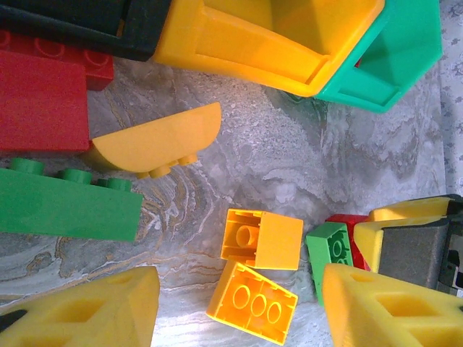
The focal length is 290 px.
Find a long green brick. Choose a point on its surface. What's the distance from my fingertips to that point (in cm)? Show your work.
Where the fingertips would meet: pixel (239, 280), depth ≈ 9.3 cm
Long green brick: pixel (69, 202), depth ≈ 9.8 cm
Ahead = object depth - fingertip depth = 9.8 - 9.3 = 0.5 cm
Right of the fingertips ≈ -5.9 cm
Down from the fingertips ≈ -2.5 cm
Distance = sqrt(ahead^2 + right^2 + down^2) = sqrt(0.5^2 + (-5.9)^2 + (-2.5)^2) = 6.4 cm
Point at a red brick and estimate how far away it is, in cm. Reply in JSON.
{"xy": [40, 101], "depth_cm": 9.4}
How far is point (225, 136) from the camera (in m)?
0.185
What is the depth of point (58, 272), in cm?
12.2
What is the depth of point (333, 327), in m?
0.084
